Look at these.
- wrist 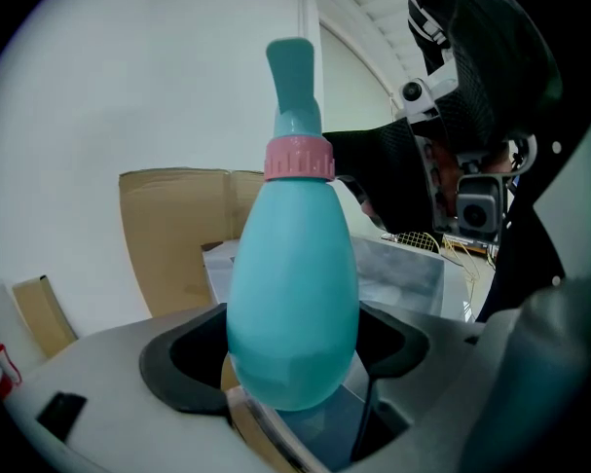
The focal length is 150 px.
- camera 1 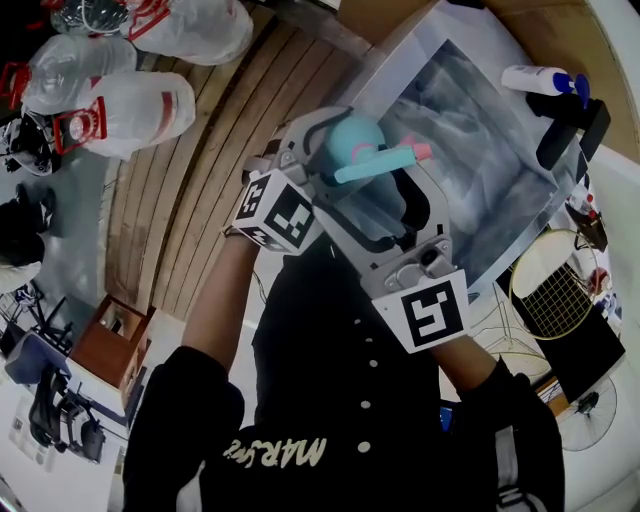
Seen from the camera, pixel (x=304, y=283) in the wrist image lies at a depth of 6 cm.
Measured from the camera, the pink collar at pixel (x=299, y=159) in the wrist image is 7 cm away.
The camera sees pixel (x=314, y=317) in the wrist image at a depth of 6 cm.
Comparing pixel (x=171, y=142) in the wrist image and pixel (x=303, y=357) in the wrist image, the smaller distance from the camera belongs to pixel (x=303, y=357) in the wrist image.
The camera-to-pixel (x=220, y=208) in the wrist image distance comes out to 41 cm.
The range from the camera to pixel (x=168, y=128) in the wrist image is 26 cm.
